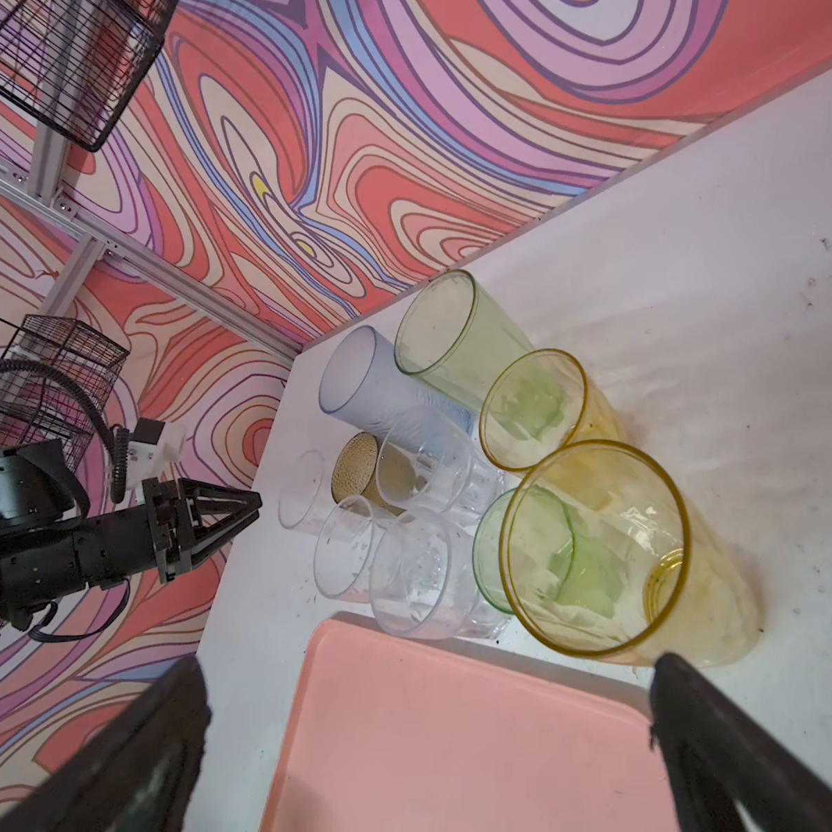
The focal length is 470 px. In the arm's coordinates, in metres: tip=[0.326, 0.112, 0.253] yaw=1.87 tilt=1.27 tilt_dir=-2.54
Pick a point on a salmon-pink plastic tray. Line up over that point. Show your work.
Salmon-pink plastic tray: pixel (435, 740)
Where the gripper would land: (754, 757)
Offset right in the picture: about -0.215 m
Offset up in the picture: about 0.022 m
Picture right, in the arm's axes = (cos(yaw), sin(yaw)) = (cos(1.87), sin(1.87)) = (-0.295, 0.956)
Picture up, in the arm's axes = (-sin(yaw), cos(yaw)) = (-0.956, -0.295)
Move = offset right * picture right + offset up * picture up = -0.215 * (-0.295, 0.956) + 0.022 * (-0.956, -0.295) = (0.042, -0.212) m
Target = tip + move = (0.326, 0.112) + (0.042, -0.212) = (0.368, -0.100) m
Length of the move = sqrt(0.042^2 + (-0.212)^2) = 0.216 m
Already lined up (within 0.02 m)? 0.216 >= 0.02, so no
